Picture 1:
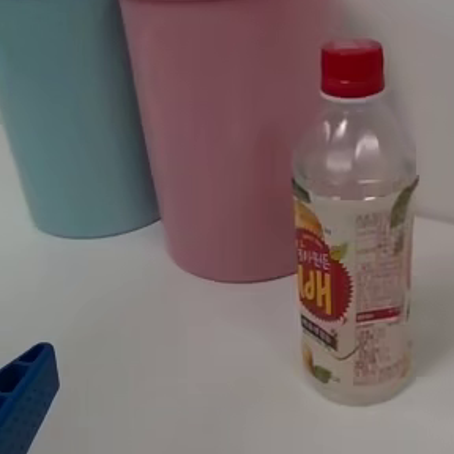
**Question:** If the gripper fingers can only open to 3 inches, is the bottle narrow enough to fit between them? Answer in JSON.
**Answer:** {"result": true}

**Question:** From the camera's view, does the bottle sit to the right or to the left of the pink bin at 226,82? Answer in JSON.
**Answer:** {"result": "right"}

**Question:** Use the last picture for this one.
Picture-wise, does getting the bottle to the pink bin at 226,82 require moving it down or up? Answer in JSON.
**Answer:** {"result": "up"}

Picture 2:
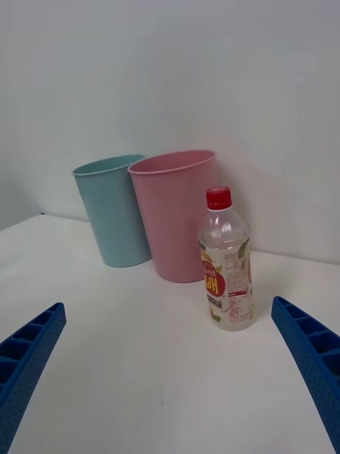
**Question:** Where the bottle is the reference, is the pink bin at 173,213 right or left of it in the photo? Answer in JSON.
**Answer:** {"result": "left"}

